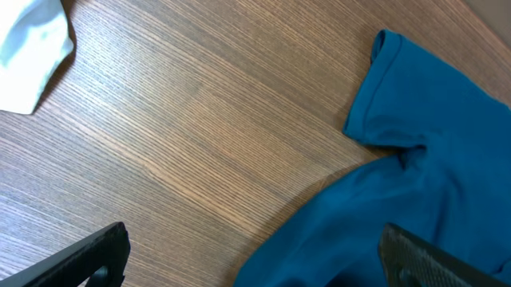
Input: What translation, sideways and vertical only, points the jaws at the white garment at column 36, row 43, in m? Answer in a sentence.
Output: The end effector points straight at the white garment at column 36, row 43 after shifting 0.171 m to the left and 0.055 m up.
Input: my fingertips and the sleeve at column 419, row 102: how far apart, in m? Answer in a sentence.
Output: The gap between the jaw tips and the sleeve at column 419, row 102 is about 0.294 m.
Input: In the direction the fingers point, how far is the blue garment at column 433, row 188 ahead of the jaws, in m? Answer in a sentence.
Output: The blue garment at column 433, row 188 lies ahead of the gripper tips, along the gripper axis, by 0.189 m.
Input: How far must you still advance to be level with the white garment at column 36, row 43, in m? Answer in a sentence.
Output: Looking down the gripper's axis, the fingertips are behind the white garment at column 36, row 43 by 0.143 m.
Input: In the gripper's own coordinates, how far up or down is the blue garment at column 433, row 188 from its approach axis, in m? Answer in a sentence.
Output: For the arm to point straight at the blue garment at column 433, row 188, its up/down shift in the gripper's frame is 0.116 m down.
